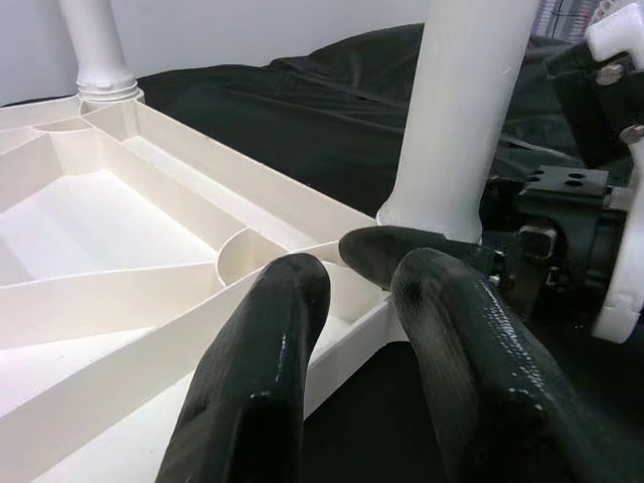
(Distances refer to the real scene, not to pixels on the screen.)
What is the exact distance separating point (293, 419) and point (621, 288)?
0.125 m

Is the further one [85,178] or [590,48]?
[85,178]

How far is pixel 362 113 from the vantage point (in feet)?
1.607

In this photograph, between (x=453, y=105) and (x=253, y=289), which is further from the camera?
(x=453, y=105)

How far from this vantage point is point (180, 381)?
17.3 cm

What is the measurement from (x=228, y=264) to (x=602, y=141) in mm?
166

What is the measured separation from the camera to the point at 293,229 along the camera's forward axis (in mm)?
270

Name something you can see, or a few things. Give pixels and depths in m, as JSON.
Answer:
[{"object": "tabletop", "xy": [342, 338], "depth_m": 0.155}, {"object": "leg", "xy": [459, 120], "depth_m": 0.173}]

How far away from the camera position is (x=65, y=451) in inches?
5.68

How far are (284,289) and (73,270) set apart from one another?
0.196 metres

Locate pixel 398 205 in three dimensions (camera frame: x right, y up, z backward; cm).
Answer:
(3.7, 1.8, -20.5)

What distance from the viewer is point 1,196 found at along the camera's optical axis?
0.269m

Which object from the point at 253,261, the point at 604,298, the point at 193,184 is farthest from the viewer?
the point at 193,184

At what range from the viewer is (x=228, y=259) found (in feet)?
0.662

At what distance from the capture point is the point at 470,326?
0.213ft

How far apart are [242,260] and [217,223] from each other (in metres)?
0.045

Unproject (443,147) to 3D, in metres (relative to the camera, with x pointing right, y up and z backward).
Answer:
(0.052, 0.042, -0.180)

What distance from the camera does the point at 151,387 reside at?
16.4 centimetres
